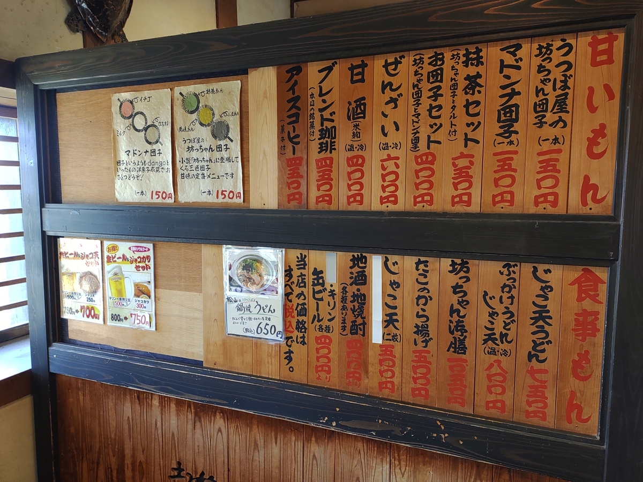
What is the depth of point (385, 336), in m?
1.34
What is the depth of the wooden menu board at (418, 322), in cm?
133.5
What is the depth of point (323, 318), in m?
1.44
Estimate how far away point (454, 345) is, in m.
1.29
